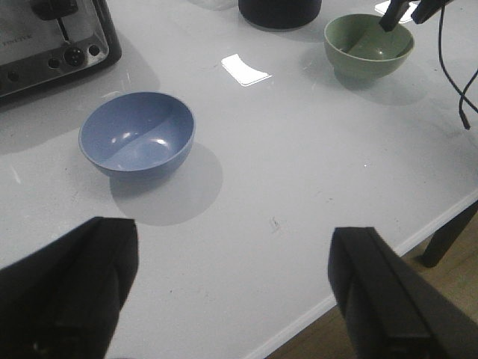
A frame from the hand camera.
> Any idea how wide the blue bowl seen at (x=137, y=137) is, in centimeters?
13.2cm
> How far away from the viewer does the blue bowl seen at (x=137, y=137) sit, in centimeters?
49.2cm
